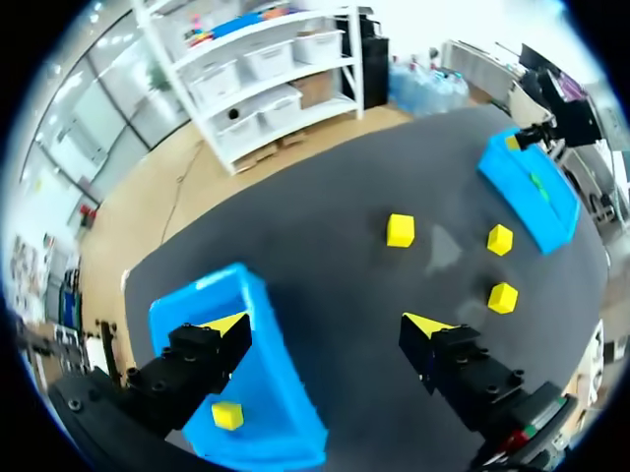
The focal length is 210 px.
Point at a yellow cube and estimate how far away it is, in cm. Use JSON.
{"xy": [401, 226], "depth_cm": 24.4}
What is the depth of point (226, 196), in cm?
134.6
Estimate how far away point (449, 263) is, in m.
0.244
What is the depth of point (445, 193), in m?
0.289
